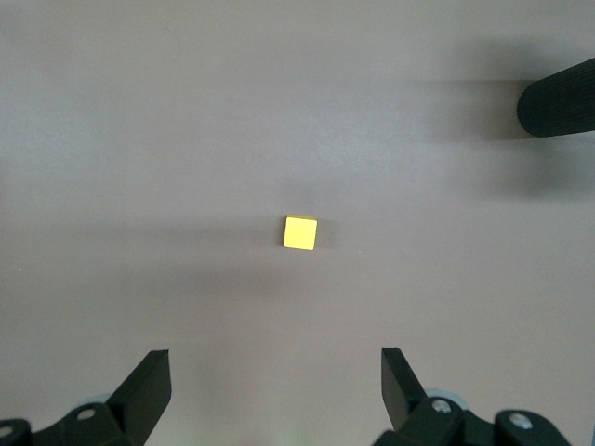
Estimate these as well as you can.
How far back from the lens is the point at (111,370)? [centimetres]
67.1cm

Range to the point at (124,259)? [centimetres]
64.1cm

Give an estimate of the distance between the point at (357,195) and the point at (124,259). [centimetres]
43.0cm

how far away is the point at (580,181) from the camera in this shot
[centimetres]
61.9cm

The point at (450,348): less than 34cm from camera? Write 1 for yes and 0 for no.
0

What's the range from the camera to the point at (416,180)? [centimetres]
62.0cm

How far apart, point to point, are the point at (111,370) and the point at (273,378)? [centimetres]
30.7cm

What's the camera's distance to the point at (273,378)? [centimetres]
67.3cm

